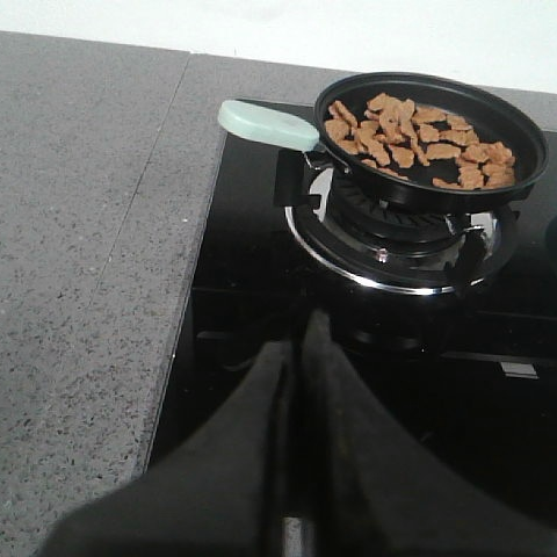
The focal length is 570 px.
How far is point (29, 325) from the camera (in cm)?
35.0
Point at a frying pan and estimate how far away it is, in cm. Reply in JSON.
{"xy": [497, 121], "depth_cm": 44.0}
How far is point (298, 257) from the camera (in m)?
0.414
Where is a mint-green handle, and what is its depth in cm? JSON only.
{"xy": [246, 121], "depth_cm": 31.4}
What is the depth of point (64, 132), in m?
0.507
